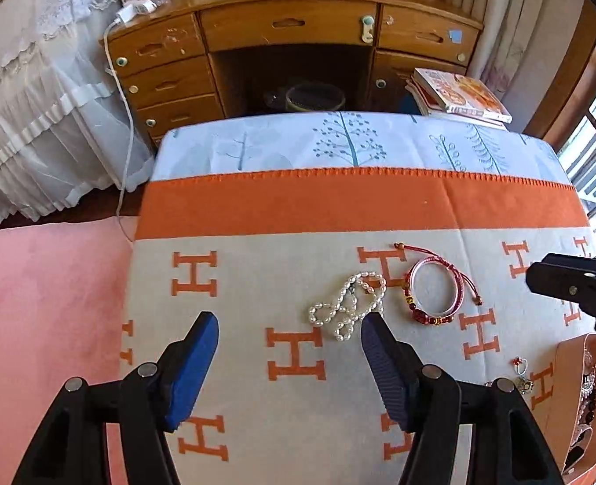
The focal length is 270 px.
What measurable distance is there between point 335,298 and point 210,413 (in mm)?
146

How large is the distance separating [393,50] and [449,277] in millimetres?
746

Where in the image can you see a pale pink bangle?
[436, 296]

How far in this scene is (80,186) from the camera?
0.969 meters

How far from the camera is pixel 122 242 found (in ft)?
1.328

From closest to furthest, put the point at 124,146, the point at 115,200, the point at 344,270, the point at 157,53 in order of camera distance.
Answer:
1. the point at 344,270
2. the point at 157,53
3. the point at 124,146
4. the point at 115,200

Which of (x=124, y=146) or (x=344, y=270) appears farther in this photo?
(x=124, y=146)

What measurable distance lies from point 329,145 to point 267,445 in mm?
310

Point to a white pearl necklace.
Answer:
(348,305)

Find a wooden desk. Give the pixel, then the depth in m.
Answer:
[288, 29], 0.588 m

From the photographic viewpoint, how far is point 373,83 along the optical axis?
74.5 cm

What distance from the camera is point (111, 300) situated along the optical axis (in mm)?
356

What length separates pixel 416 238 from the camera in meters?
0.245

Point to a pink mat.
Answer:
(24, 302)

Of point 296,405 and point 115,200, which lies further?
point 115,200

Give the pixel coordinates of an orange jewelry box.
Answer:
(583, 408)

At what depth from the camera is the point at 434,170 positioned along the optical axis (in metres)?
0.279

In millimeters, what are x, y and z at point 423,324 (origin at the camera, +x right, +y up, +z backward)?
(110, -71, -211)

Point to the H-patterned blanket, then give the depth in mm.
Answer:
[244, 285], 231 mm

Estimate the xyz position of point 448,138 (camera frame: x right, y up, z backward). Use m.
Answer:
(0.206, 0.141, -0.308)

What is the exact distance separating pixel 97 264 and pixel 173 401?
0.457m

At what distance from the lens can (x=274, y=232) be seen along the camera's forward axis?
25.2 centimetres

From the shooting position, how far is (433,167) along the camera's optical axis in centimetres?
28.4
